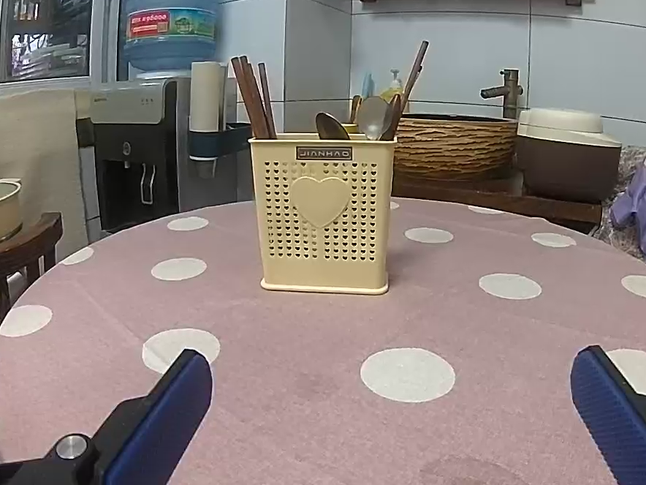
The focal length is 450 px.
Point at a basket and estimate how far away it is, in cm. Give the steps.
Position in the image: (320, 194)
Endpoints: (256, 209), (388, 215)
Span in pixels = sqrt((388 - 256)^2 + (215 - 209)^2) = 132 px
Physical span ≈ 13.0 cm
Depth = focal length * physical span / span in pixels = 450 * 13.0 / 132 = 44.3 cm
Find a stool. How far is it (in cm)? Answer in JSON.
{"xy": [20, 253], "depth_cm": 48.6}
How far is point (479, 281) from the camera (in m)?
0.494
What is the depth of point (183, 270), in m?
0.490
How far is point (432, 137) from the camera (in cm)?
99.2
